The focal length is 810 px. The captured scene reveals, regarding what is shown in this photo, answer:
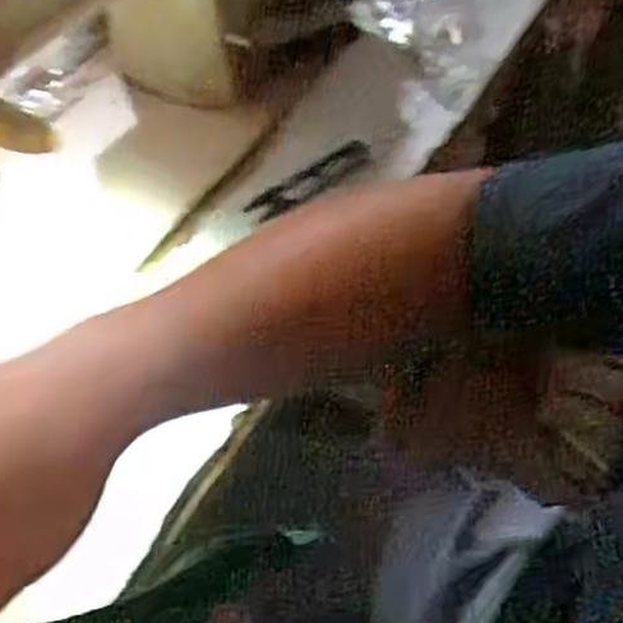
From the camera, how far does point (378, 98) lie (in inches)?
24.43

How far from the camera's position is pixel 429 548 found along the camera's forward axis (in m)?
0.510

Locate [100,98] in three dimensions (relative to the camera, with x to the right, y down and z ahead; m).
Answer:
(-0.163, -0.164, 0.615)

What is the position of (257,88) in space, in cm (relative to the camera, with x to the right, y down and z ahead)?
(-4.1, -16.9, 60.9)

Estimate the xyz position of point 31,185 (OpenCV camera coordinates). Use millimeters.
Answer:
(-195, -88, 555)

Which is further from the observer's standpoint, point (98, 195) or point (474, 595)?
point (98, 195)

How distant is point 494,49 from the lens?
65.7cm

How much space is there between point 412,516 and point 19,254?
314 mm

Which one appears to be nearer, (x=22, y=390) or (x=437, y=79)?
(x=22, y=390)

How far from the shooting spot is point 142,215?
58.8cm

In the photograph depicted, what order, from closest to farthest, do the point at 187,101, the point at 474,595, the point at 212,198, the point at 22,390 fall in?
1. the point at 22,390
2. the point at 474,595
3. the point at 212,198
4. the point at 187,101

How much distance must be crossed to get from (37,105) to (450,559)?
0.450m

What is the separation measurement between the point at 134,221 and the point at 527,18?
1.244 feet

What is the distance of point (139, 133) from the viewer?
0.590 metres

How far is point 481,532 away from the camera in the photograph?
513 millimetres

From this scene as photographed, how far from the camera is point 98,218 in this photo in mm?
573

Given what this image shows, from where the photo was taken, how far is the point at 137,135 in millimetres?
589

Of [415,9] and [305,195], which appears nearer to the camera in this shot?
[305,195]

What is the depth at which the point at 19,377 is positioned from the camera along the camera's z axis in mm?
244

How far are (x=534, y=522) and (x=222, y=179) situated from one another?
1.000 ft

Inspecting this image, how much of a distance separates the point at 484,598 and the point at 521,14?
47.1 centimetres

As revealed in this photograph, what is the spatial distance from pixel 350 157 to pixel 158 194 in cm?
14.2

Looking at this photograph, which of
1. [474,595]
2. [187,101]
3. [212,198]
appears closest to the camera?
[474,595]
